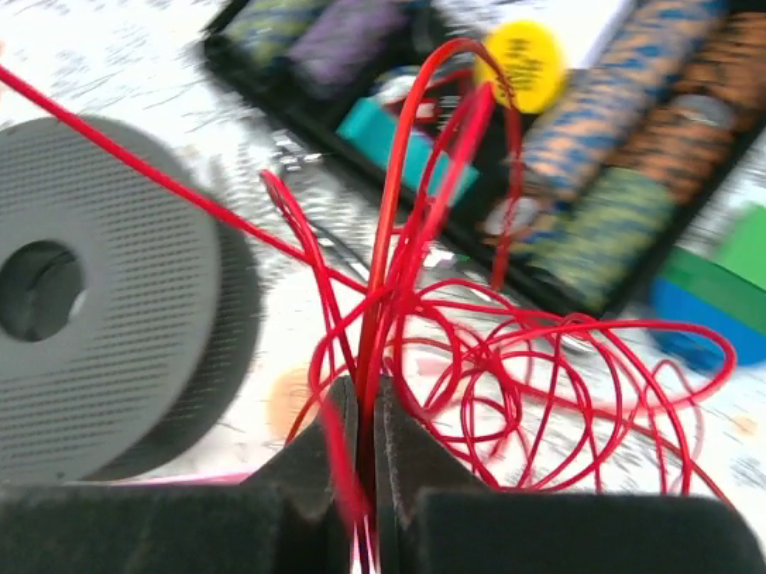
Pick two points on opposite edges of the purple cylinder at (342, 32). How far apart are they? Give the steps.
Physical size ≈ 3.8 cm
Opposite edges: (322, 13), (372, 60)
Size in the image = √((372 - 322)² + (60 - 13)²) = 69 px
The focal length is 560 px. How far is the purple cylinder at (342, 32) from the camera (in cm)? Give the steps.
Distance = focal length · physical size / size in the image = 560 · 3.8 / 69 = 30.8 cm
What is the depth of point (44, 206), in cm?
29.2
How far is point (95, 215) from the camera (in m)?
0.286
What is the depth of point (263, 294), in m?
0.335
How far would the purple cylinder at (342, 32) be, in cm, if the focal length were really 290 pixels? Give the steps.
Distance = focal length · physical size / size in the image = 290 · 3.8 / 69 = 16.0 cm
